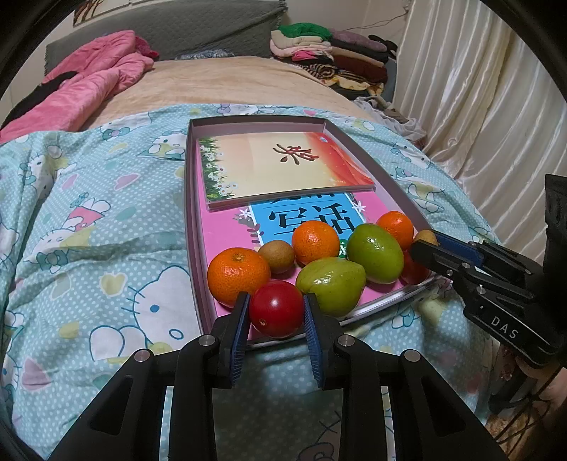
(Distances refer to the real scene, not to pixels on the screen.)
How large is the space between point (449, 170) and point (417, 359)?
1526mm

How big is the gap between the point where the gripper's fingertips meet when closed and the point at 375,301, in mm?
75

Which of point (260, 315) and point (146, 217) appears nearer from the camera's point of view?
point (260, 315)

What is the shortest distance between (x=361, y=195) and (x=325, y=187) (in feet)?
0.170

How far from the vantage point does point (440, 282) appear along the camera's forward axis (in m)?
0.176

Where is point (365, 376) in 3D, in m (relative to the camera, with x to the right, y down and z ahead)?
(0.028, 0.043, 0.057)

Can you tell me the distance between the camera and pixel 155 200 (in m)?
0.176

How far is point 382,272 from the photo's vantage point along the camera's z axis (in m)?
0.153

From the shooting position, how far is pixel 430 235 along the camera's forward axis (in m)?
0.143

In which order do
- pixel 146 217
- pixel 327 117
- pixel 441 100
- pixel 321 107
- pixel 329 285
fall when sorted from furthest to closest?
pixel 441 100, pixel 321 107, pixel 327 117, pixel 146 217, pixel 329 285

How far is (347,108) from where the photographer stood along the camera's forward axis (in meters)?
0.544

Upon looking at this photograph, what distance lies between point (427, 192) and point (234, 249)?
30.5 cm

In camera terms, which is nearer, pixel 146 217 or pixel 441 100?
pixel 146 217

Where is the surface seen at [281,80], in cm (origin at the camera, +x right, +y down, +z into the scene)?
(0.9, -59.0, 63.7)

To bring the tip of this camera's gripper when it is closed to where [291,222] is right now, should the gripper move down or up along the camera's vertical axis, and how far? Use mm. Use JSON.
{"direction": "up", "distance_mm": 53}

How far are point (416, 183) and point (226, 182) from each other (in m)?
0.267

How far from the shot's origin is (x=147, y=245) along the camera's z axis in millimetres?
154

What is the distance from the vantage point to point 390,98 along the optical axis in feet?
4.272

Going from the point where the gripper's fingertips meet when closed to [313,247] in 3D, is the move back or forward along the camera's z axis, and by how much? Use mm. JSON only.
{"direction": "forward", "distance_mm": 27}

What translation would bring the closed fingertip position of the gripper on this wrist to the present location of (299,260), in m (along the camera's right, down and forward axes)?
(0.016, -0.022, 0.034)

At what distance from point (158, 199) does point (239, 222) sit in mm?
81

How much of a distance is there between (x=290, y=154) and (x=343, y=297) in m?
0.199

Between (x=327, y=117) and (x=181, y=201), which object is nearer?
(x=181, y=201)

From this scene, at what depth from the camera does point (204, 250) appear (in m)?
0.171

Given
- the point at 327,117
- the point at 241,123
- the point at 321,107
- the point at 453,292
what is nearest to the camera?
the point at 453,292

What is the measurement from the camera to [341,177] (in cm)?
24.7

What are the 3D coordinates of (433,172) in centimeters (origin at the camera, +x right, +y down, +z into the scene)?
(32.7, -14.8, 36.0)
